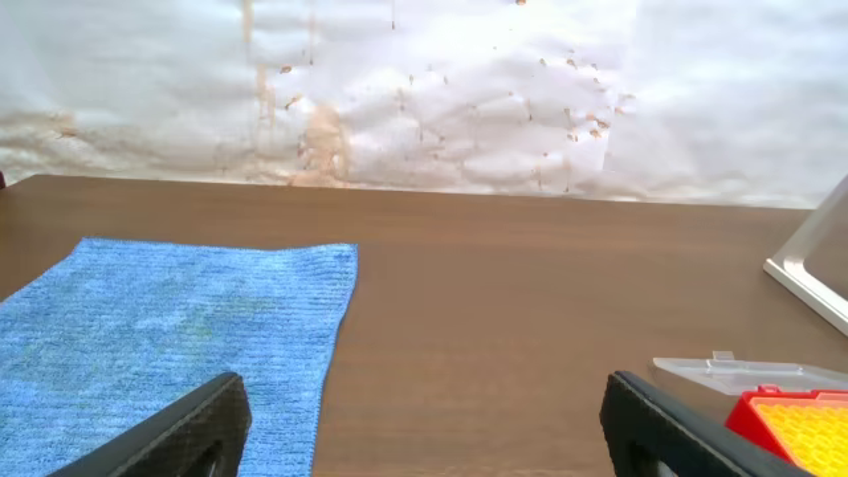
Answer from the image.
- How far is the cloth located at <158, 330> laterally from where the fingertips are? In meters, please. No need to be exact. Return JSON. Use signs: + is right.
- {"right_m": -0.22}
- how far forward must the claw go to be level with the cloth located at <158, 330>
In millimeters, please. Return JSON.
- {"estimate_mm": 192}
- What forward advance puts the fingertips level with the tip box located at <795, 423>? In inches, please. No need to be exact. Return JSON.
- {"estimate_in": 4}
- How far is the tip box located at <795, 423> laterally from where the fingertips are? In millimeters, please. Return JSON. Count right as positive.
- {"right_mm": 202}
